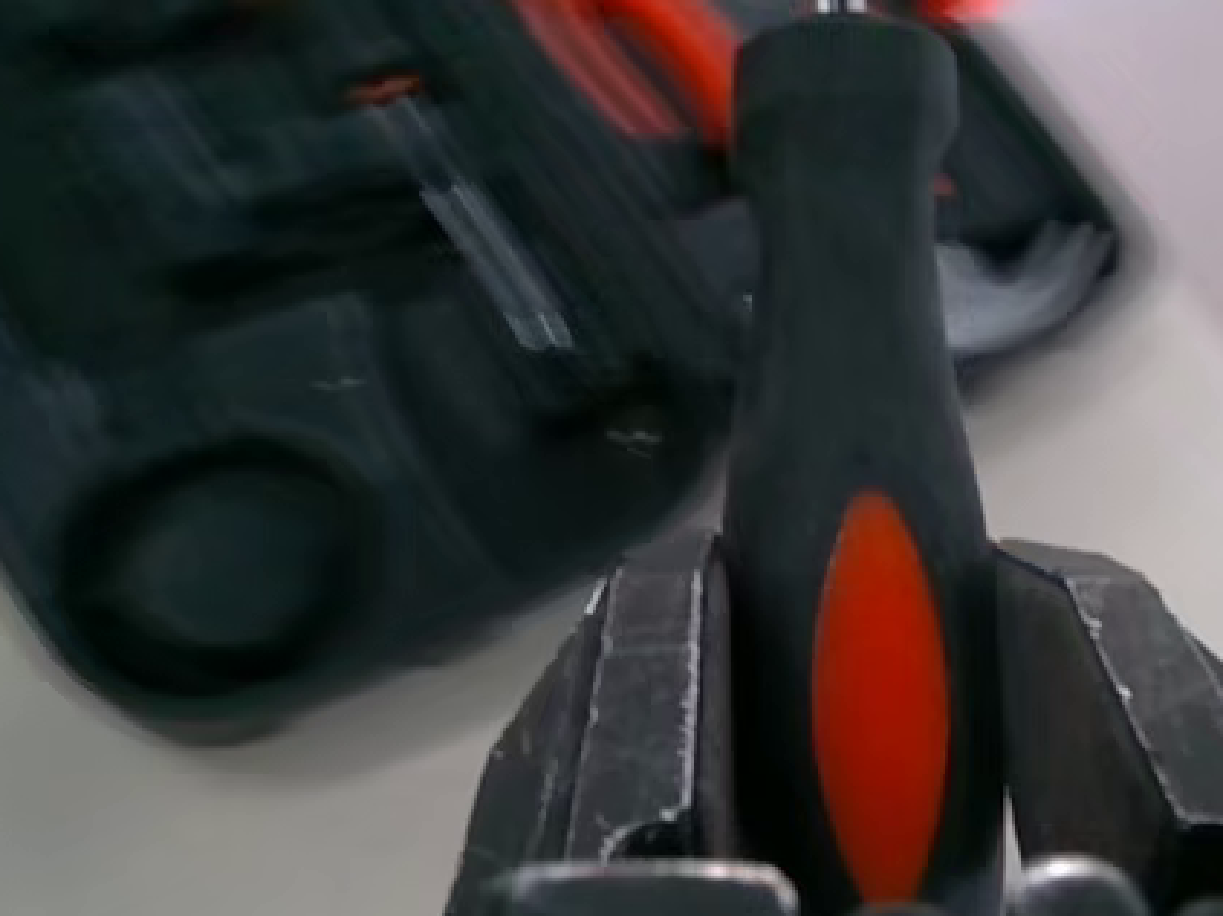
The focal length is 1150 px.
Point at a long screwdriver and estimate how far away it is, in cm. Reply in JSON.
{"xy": [857, 544], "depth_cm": 9.4}
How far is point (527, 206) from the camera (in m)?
0.27
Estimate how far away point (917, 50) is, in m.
0.11
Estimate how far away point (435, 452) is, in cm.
23.6
